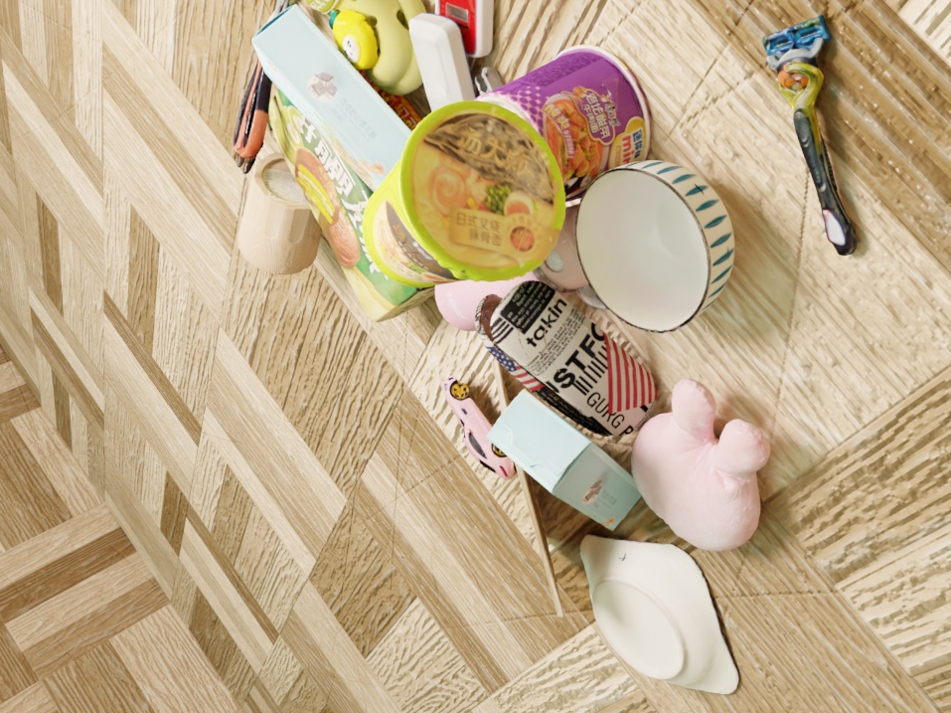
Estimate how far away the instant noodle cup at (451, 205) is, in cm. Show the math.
Opposite edges: (365, 209), (565, 209)
Actual size ≈ 13.2 cm
Size in the image = 565 - 365 = 200 px
Focal length ≈ 910 px
Distance = focal length × actual size / size in the image = 910 × 13.2 / 200 = 60.1 cm
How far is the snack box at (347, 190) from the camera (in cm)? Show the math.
Opposite edges: (271, 89), (403, 311)
Actual size ≈ 24.8 cm
Size in the image = √((403 - 271)² + (311 - 89)²) = 258 px
Distance = focal length × actual size / size in the image = 910 × 24.8 / 258 = 87.5 cm
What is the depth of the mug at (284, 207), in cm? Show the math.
Opposite edges: (277, 153), (277, 275)
Actual size ≈ 12.9 cm
Size in the image = 275 - 153 = 122 px
Distance = focal length × actual size / size in the image = 910 × 12.9 / 122 = 96.2 cm
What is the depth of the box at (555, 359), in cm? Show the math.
Opposite edges: (489, 295), (639, 427)
Actual size ≈ 16.2 cm
Size in the image = √((639 - 489)² + (427 - 295)²) = 200 px
Distance = focal length × actual size / size in the image = 910 × 16.2 / 200 = 73.7 cm
